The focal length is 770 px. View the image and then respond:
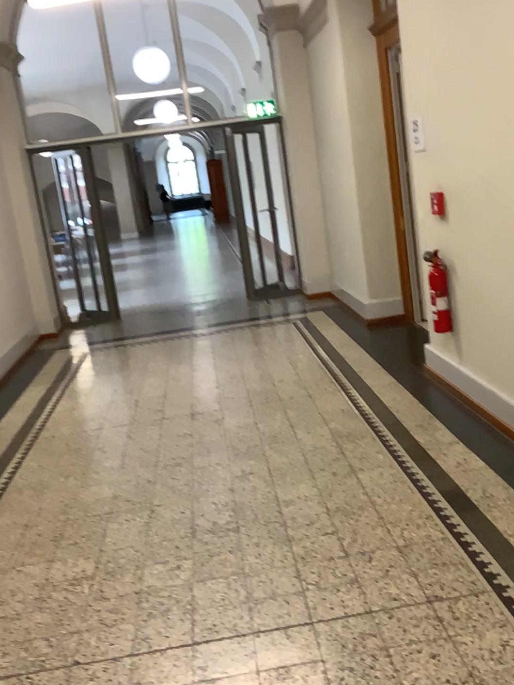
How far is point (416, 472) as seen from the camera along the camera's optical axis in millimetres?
3726

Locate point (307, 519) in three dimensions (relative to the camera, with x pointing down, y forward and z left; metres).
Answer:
(0.77, 3.38, -0.22)

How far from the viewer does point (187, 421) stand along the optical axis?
16.3 feet

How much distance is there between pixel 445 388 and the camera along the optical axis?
15.9 ft

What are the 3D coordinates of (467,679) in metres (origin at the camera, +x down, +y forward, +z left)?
(0.96, 2.24, -0.60)

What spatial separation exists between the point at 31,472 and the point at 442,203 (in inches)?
112

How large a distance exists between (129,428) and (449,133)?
264 cm

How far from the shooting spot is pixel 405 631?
2.49m

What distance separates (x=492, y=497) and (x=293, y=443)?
4.33 ft

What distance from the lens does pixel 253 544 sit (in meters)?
3.21

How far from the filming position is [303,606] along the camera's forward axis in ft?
8.91

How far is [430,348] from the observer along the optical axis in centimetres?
496

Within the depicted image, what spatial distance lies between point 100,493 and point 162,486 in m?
0.32

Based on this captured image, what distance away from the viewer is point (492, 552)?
2.87 metres

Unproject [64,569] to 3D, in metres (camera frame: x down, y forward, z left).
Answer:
(0.94, 3.22, 0.79)

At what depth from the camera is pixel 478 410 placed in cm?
435
